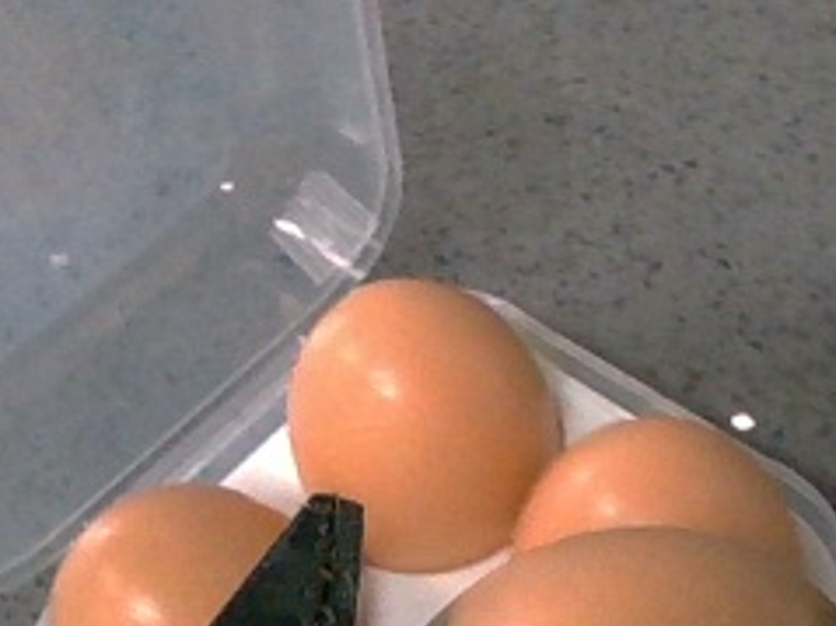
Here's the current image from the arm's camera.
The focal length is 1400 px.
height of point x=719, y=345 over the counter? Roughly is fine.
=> 0mm
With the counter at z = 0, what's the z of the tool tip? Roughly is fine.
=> 116mm
